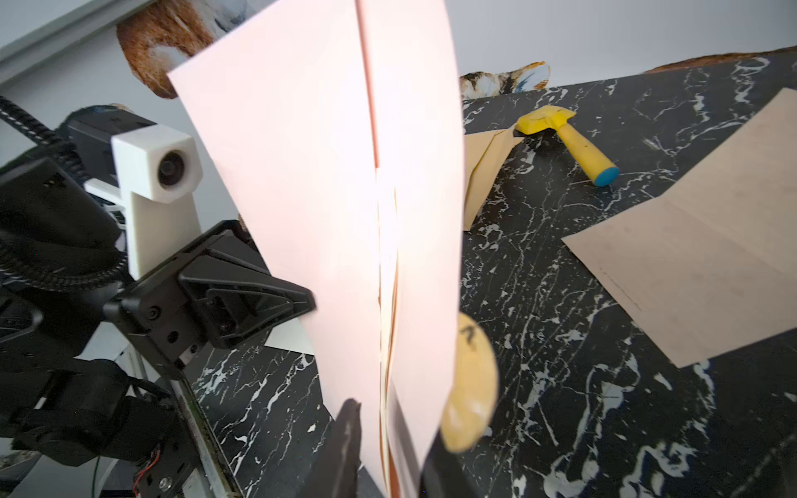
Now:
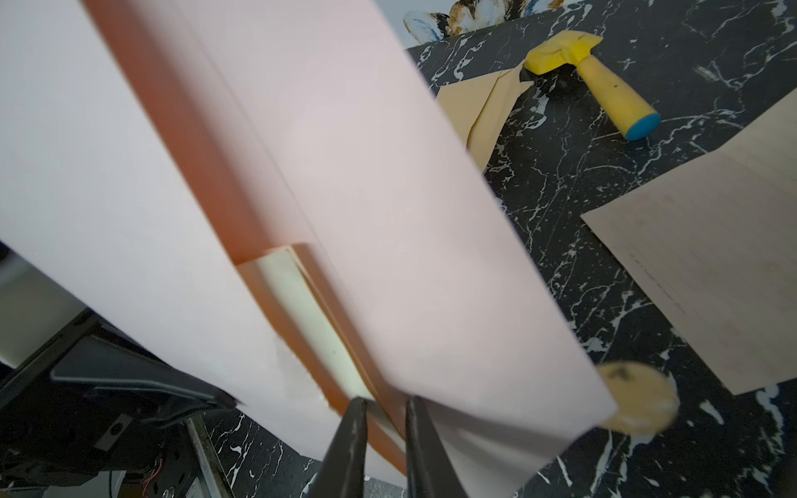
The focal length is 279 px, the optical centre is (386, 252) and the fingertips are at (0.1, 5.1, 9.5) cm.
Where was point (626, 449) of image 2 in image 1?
[600, 413]
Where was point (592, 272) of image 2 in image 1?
[571, 280]
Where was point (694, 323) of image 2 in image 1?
[648, 317]
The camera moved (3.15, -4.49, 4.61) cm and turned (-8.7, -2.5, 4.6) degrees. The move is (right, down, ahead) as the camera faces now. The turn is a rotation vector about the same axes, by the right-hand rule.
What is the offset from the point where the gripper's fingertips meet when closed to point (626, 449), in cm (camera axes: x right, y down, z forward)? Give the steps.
In image 1: (600, 413)
Lens distortion: small
With the camera's turn undone = (600, 413) rotated by (8.7, 2.5, -4.6) degrees = (615, 348)
Parallax in y = 348 - 449 = -101 px
Pixels from centre = 348 - 252 = 96 px
Depth = (focal length * move down - pixels from centre * move ahead) / parallax = (279 * (-4.49) - 96 * 4.61) / (-101) = (-1252.71 - 442.56) / (-101) = -1695.27 / (-101) = 16.8 cm
Right of the camera ~ 14.5 cm
Down from the camera ~ 11.1 cm
Offset = (right, down, depth) - fingertips = (14.5, 11.1, 16.8) - (0.1, 5.1, 9.5) = (14.4, 6.0, 7.3) cm
Between the fingers? no
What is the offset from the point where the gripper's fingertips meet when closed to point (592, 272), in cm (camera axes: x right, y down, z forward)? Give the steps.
In image 1: (571, 280)
Lens distortion: small
With the camera's turn undone = (571, 280) rotated by (8.7, 2.5, -4.6) degrees = (589, 222)
Parallax in y = 222 - 272 = -50 px
Pixels from centre = 222 - 252 = -30 px
Depth = (focal length * move down - pixels from centre * move ahead) / parallax = (279 * (-4.49) - (-30) * 4.61) / (-50) = (-1252.71 - (-138.3)) / (-50) = -1114.41 / (-50) = 22.3 cm
Right of the camera = (x - centre x) * depth / focal length = (592 - 386) * 22.3 / 279 = 16.5 cm
Down from the camera = (y - centre y) * depth / focal length = (272 - 252) * 22.3 / 279 = 1.6 cm
Offset = (right, down, depth) - fingertips = (16.5, 1.6, 22.3) - (0.1, 5.1, 9.5) = (16.4, -3.5, 12.8) cm
Between the fingers? no
